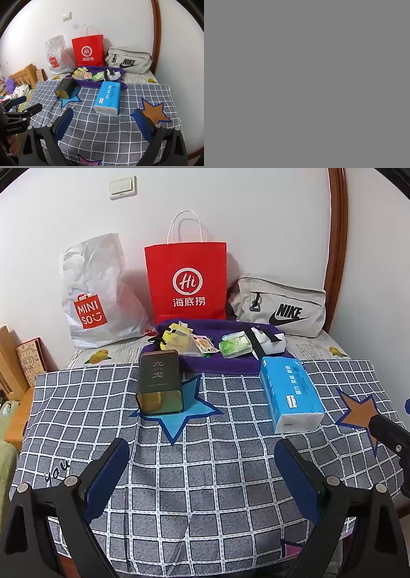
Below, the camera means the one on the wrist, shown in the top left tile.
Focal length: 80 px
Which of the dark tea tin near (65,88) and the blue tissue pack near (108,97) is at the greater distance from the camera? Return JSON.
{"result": "dark tea tin"}
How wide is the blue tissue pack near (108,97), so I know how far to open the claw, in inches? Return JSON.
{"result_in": 3.7}
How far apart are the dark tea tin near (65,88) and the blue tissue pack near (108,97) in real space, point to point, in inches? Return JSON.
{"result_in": 8.8}
